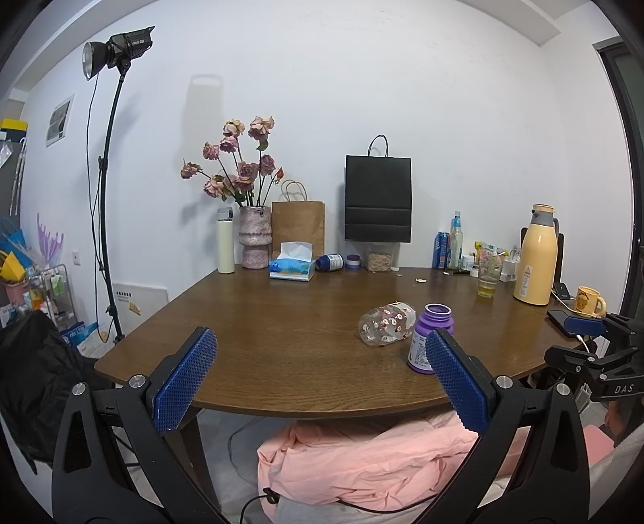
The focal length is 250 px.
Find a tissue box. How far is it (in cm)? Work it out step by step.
Location: (282, 268)
Edge pixels: (269, 267), (314, 271)
Apparent size = sqrt((314 - 269)^2 + (271 - 267)^2) = 45 px
True size: about 15.1 cm
Distance from the camera = focal length * true size / apparent size = 250 * 15.1 / 45 = 83.9 cm
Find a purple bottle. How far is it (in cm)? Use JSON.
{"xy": [437, 315], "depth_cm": 32.3}
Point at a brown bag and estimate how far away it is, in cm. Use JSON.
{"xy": [298, 221], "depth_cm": 97.2}
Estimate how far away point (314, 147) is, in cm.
97.2
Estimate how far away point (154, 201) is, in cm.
98.9
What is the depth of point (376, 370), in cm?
34.8
